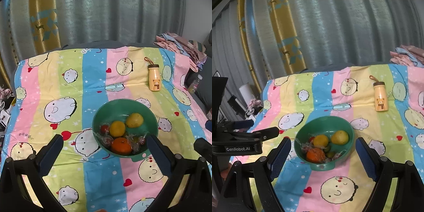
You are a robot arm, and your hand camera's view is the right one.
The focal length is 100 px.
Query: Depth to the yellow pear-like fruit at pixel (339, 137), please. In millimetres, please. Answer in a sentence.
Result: The estimated depth of the yellow pear-like fruit at pixel (339, 137) from the camera is 331 millimetres.
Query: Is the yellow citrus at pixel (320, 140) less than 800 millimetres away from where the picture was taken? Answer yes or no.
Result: Yes.
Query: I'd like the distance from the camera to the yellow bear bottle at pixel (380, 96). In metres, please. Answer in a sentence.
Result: The distance from the camera to the yellow bear bottle at pixel (380, 96) is 0.404 metres.
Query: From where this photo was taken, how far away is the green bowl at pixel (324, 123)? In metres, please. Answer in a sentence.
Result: Seen from the camera, the green bowl at pixel (324, 123) lies at a depth of 0.408 metres.
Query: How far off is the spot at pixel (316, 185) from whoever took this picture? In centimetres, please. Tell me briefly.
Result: The spot at pixel (316, 185) sits 24.1 centimetres from the camera.
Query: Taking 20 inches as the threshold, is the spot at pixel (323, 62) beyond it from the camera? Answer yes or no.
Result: Yes.
